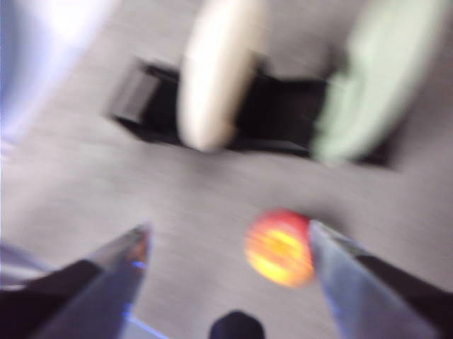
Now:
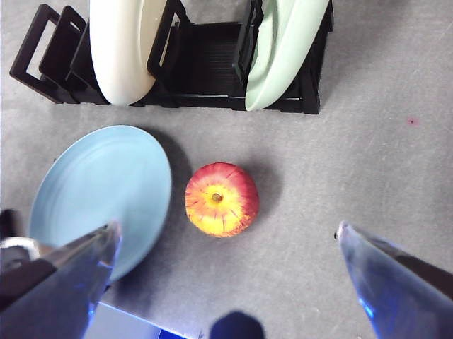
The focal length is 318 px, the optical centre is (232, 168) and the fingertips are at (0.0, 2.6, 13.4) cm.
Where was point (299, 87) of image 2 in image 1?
[380, 145]
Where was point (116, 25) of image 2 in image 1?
[211, 87]
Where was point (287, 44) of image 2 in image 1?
[375, 105]
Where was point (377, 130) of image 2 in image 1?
out of view
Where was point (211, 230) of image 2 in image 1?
[272, 276]
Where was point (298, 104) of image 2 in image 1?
[377, 159]
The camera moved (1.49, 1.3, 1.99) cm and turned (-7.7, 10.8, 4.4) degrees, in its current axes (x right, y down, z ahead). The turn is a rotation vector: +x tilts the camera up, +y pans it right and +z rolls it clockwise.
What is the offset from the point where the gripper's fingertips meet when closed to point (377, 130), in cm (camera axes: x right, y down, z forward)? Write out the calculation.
In image 1: out of view, so can't triangulate
Estimated depth ≈ 31.9 cm
Right of the camera = (x − centre x) × depth / focal length = (377 − 232) × 31.9 / 318 = 14.5 cm
Down from the camera = (y − centre y) × depth / focal length = (130 − 168) × 31.9 / 318 = -3.8 cm
From the fingertips = (right, down, depth) − fingertips = (14.5, -3.8, 31.9) − (0.0, 2.6, 13.4) = (14.5, -6.4, 18.5) cm
Between the fingers? no
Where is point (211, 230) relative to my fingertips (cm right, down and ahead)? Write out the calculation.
In image 1: (272, 276)
Lens distortion: small
Corrected for the turn = (272, 276) rotated by (7.7, -10.8, -4.4) degrees = (218, 228)
Disparity in x = 218 − 211 = 7 px, too small to triangulate
Estimated depth ≈ 28.5 cm
Right of the camera = (x − centre x) × depth / focal length = (211 − 232) × 28.5 / 318 = -1.9 cm
Down from the camera = (y − centre y) × depth / focal length = (230 − 168) × 28.5 / 318 = 5.6 cm
From the fingertips = (right, down, depth) − fingertips = (-1.9, 5.6, 28.5) − (0.0, 2.6, 13.4) = (-1.9, 3.0, 15.1) cm
Between the fingers? no
